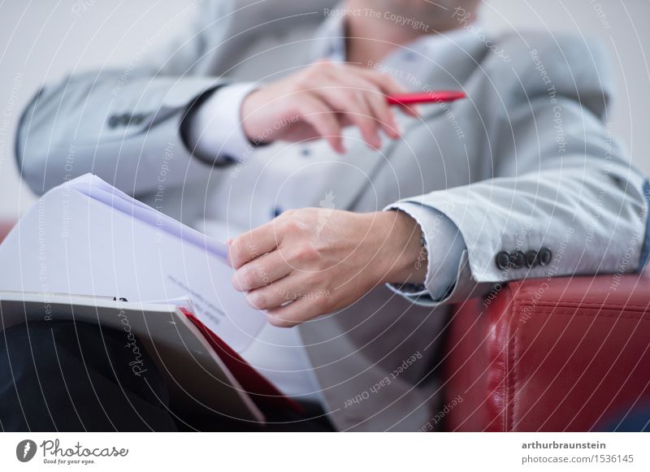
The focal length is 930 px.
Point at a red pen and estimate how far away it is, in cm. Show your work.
Position in the image: (425, 97)
Edge pixels: (386, 100), (465, 95)
Span in pixels = sqrt((465 - 386)^2 + (100 - 95)^2) = 79 px
Physical span ≈ 6.8 cm
Depth = focal length * physical span / span in pixels = 930 * 6.8 / 79 = 80.1 cm
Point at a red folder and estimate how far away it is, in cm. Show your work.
Position in the image: (245, 372)
Edge pixels: (179, 307), (302, 413)
Span in pixels = sqrt((302 - 179)^2 + (413 - 307)^2) = 162 px
Physical span ≈ 12.6 cm
Depth = focal length * physical span / span in pixels = 930 * 12.6 / 162 = 72.3 cm
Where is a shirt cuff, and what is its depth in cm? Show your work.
Position in the image: (435, 250)
Edge pixels: (431, 207), (437, 300)
Span in pixels = sqrt((437 - 431)^2 + (300 - 207)^2) = 93 px
Physical span ≈ 7.1 cm
Depth = focal length * physical span / span in pixels = 930 * 7.1 / 93 = 71.0 cm
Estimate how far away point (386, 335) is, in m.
0.812
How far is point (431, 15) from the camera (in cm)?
84.3
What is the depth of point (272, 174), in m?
0.840
